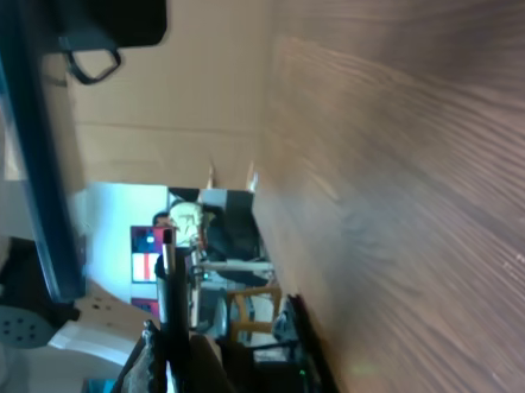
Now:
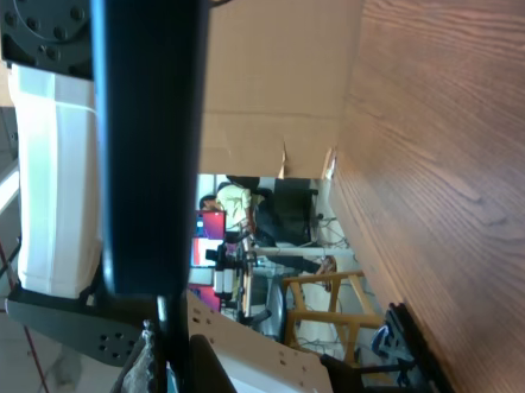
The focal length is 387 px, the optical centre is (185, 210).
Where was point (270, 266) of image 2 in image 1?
[219, 281]
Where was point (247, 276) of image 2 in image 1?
[195, 289]
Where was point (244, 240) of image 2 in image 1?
[192, 254]
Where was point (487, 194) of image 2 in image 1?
[344, 196]
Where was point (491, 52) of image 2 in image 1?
[345, 84]
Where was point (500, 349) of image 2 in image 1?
[351, 322]
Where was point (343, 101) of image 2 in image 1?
[261, 121]
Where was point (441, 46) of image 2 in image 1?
[319, 77]
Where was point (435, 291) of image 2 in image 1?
[316, 281]
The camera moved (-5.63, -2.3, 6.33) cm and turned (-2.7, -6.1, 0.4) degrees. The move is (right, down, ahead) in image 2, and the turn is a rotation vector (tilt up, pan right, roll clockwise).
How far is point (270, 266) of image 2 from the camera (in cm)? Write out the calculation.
Same point in image 1: (219, 281)
Lens distortion: small
Corrected for the turn = (219, 281) rotated by (2.7, 6.1, -0.4) degrees = (261, 263)
Shift in x = 261 − 270 = -9 px, too small to triangulate
Depth ≈ 296.4 cm
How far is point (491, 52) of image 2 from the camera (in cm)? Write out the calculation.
Same point in image 1: (345, 84)
Lens distortion: small
Corrected for the turn = (345, 84) rotated by (2.7, 6.1, -0.4) degrees = (398, 55)
Shift in x = 398 − 491 = -93 px
Pixels from centre = 398 − 185 = 213 px
Depth = (focal length × move right − pixels from centre × move ahead) ÷ shift = (387 × (-5.63) − 213 × 6.33) ÷ (-93) = (-2178.81 − 1348.29) ÷ (-93) = -3527.1 ÷ (-93) = 37.9 cm
